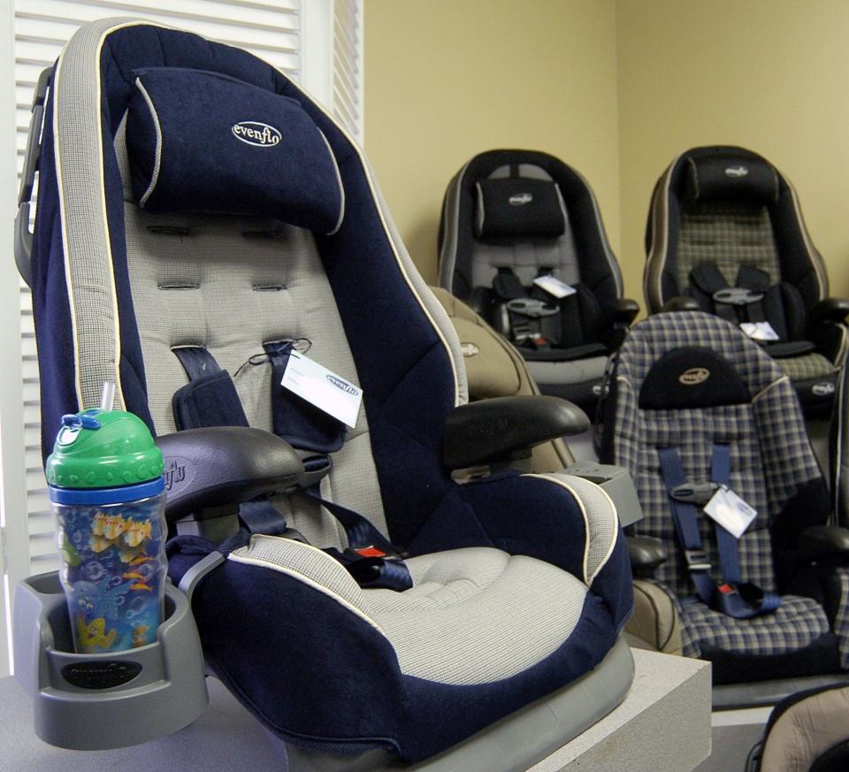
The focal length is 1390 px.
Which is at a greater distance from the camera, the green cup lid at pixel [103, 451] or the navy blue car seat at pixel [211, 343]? navy blue car seat
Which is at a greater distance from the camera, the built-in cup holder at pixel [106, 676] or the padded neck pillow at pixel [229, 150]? padded neck pillow
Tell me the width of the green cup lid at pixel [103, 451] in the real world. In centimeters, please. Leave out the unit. 7.5
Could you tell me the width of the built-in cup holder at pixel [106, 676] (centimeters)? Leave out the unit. 12.5
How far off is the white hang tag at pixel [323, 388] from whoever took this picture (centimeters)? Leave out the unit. 135.3
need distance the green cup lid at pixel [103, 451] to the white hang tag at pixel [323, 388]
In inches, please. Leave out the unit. 17.0
